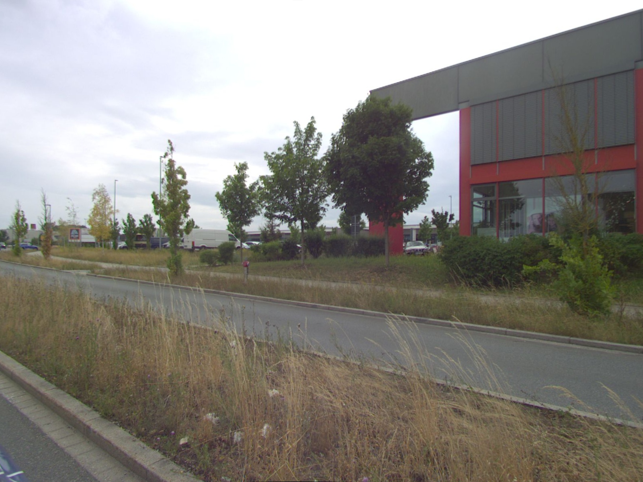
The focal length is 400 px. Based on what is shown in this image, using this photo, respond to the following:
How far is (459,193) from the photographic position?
24151 mm

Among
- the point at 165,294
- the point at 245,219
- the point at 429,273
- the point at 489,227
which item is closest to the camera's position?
the point at 165,294

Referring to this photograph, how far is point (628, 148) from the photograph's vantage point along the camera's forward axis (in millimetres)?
19313

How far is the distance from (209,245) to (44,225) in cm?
1539

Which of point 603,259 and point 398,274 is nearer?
point 603,259

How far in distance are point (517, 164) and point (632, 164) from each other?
4.85m

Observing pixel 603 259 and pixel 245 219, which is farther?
pixel 245 219

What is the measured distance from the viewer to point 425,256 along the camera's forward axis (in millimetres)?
21810

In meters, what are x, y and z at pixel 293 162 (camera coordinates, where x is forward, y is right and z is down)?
(20.41, -1.46, -3.88)

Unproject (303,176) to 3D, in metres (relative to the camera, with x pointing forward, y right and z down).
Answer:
(21.78, -1.00, -3.40)

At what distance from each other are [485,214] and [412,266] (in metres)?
11.5

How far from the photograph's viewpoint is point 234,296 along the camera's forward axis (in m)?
12.9

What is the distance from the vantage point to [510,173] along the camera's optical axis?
73.4 feet

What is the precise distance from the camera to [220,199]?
24.9 m

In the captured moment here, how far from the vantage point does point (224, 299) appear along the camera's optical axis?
12.6m

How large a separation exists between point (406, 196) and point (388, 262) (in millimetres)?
3082

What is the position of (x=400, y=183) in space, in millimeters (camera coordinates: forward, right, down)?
(17923, 3451, -2476)

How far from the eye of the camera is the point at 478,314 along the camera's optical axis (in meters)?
8.86

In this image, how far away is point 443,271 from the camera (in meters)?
17.5

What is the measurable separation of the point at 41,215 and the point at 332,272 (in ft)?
75.2

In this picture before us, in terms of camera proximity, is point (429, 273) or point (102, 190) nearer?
point (429, 273)

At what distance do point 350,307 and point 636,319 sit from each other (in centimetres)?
613

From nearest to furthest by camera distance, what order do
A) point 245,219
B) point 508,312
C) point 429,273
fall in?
point 508,312 → point 429,273 → point 245,219
